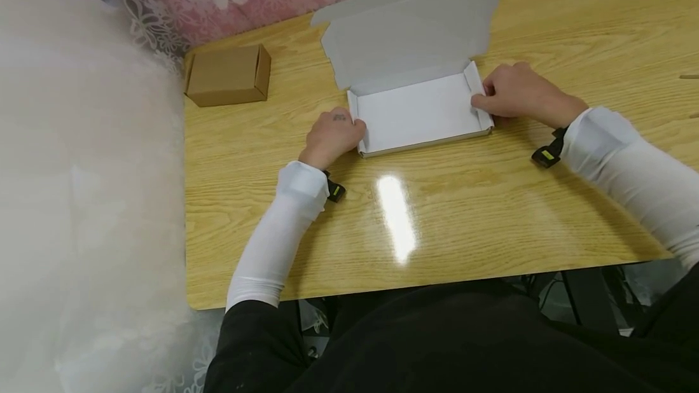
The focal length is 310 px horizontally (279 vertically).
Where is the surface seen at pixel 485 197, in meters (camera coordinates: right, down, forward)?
(0.203, 0.001, 0.464)

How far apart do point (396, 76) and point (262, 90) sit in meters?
0.252

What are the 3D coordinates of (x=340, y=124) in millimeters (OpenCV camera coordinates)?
(-13, -118, 449)

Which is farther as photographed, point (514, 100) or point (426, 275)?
point (426, 275)

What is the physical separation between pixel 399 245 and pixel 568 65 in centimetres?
40.4

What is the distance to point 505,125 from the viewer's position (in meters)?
0.473

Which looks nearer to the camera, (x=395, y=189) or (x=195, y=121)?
(x=395, y=189)

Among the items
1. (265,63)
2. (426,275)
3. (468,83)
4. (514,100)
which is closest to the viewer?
(514,100)

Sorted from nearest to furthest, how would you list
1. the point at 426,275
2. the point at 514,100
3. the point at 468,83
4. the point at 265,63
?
the point at 514,100
the point at 426,275
the point at 468,83
the point at 265,63

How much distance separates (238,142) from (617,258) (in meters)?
0.621

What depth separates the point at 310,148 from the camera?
1.433 ft

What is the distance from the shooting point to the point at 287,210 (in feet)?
1.306

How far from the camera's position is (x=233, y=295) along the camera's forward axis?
15.18 inches

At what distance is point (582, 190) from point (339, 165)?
1.169 ft

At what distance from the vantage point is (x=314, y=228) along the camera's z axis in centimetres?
50.6

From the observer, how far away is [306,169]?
1.328 feet

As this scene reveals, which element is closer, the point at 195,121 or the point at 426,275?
the point at 426,275

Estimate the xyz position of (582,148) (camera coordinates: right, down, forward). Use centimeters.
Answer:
(26.4, -6.1, 35.6)

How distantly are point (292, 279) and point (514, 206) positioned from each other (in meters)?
0.359

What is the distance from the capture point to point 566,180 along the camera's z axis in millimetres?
447

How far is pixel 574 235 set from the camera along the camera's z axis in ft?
1.406

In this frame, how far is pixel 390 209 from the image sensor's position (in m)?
0.487

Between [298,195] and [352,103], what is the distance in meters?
0.223
